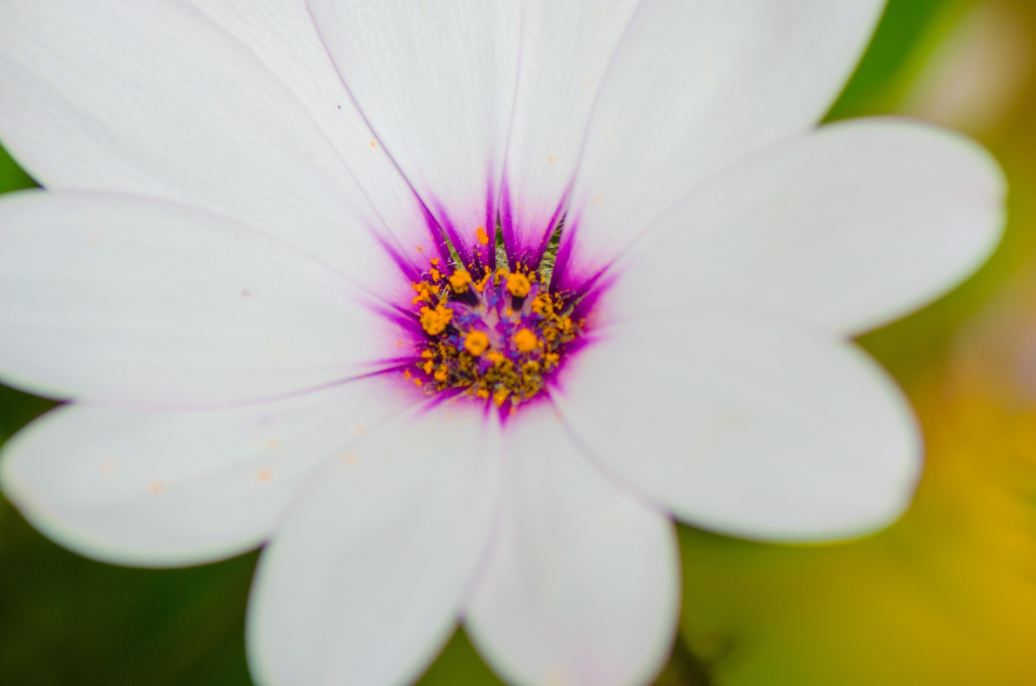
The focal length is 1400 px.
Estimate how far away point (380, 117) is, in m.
0.10
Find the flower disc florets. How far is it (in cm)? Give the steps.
Position in the image: (491, 333)
Edges: (425, 333), (580, 333)
Apparent size = 580 - 425 = 155 px
Actual size: about 1.2 cm
Depth = focal length * actual size / apparent size = 1400 * 1.2 / 155 = 10.8 cm
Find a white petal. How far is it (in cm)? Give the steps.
Position in the image: (828, 229)
Edges: (620, 279), (1002, 192)
Apparent size = sqrt((1002 - 620)^2 + (279 - 192)^2) = 392 px
Actual size: about 2.5 cm
Depth = focal length * actual size / apparent size = 1400 * 2.5 / 392 = 8.9 cm
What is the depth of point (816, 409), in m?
0.09
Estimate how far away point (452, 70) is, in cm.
10.4
